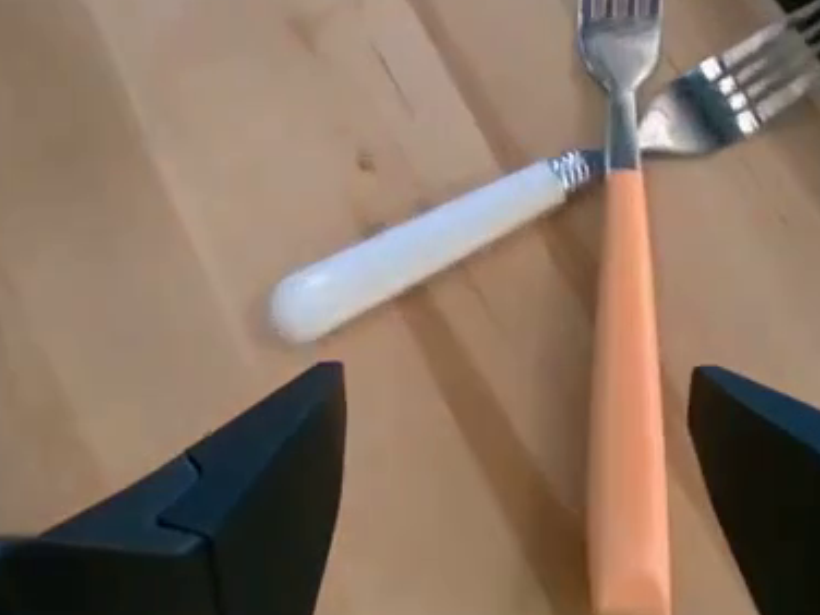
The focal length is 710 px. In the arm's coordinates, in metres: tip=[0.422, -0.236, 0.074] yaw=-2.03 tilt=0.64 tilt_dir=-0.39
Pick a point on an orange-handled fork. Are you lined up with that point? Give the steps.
Orange-handled fork: at (624, 380)
Where the gripper would land if lowered vertically: (525, 424)
Offset right in the image ≈ 0.024 m
Offset up in the image ≈ 0.010 m
Image right, in the arm's axes = (cos(yaw), sin(yaw)) = (cos(-2.03), sin(-2.03)) = (-0.443, -0.896)
Image up, in the arm's axes = (-sin(yaw), cos(yaw)) = (0.896, -0.443)
Move = offset right × image right + offset up × image up = 0.024 × (-0.443, -0.896) + 0.010 × (0.896, -0.443) = (-0.002, -0.026) m
Goal = tip + move = (0.422, -0.236) + (-0.002, -0.026) = (0.420, -0.262) m
Length of the move = √((-0.002)² + (-0.026)²) = 0.026 m
Lined up (within 0.02 m)? 0.026 ≥ 0.02, so no
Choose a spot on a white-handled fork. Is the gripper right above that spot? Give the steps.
White-handled fork: at (411, 251)
Where the gripper would land if lowered vertically: (525, 424)
Offset right in the image ≈ -0.030 m
Offset up in the image ≈ 0.044 m
Image right, in the arm's axes = (cos(yaw), sin(yaw)) = (cos(-2.03), sin(-2.03)) = (-0.443, -0.896)
Image up, in the arm's axes = (-sin(yaw), cos(yaw)) = (0.896, -0.443)
Move = offset right × image right + offset up × image up = -0.030 × (-0.443, -0.896) + 0.044 × (0.896, -0.443) = (0.053, 0.007) m
Goal = tip + move = (0.422, -0.236) + (0.053, 0.007) = (0.475, -0.229) m
Length of the move = √(0.053² + 0.007²) = 0.053 m
Lined up (within 0.02 m)? 0.053 ≥ 0.02, so no
